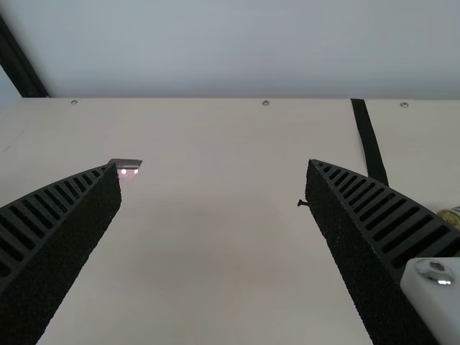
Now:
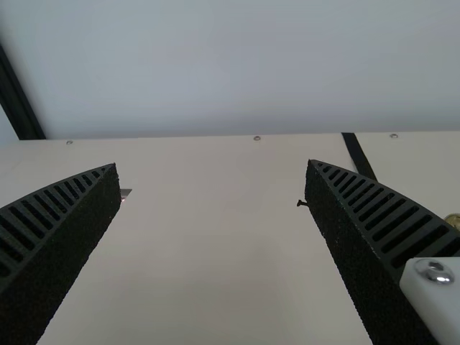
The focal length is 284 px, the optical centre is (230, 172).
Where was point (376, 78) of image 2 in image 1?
[394, 40]
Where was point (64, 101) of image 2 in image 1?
[62, 57]
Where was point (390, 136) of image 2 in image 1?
[400, 105]
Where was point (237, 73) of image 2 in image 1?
[245, 31]
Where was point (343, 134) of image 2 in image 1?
[352, 100]
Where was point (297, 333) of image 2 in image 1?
[295, 309]
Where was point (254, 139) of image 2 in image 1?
[263, 103]
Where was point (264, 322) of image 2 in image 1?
[267, 299]
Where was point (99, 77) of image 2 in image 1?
[97, 32]
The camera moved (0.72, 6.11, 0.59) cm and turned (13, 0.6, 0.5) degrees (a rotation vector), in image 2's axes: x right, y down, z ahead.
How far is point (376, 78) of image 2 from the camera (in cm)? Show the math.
Match in image 1: (394, 40)
Lens distortion: small
Without the rotation = (394, 40) rotated by (-13, -0.6, -0.5) degrees = (377, 111)
Shift in y = 111 - 78 = 33 px
Pixels from centre = 111 - 172 = -61 px
Depth = (focal length × move down - pixels from centre × move ahead) / shift = (284 × 6.11 - (-61) × 0.59) / 33 = (1735.24 - (-35.99)) / 33 = 1771.23 / 33 = 53.7 cm
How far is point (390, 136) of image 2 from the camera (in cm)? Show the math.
Match in image 1: (400, 105)
Lens distortion: small
Without the rotation = (400, 105) rotated by (-13, -0.6, -0.5) degrees = (391, 169)
Shift in y = 169 - 136 = 33 px
Pixels from centre = 169 - 172 = -3 px
Depth = (focal length × move down - pixels from centre × move ahead) / shift = (284 × 6.11 - (-3) × 0.59) / 33 = (1735.24 - (-1.77)) / 33 = 1737.01 / 33 = 52.6 cm
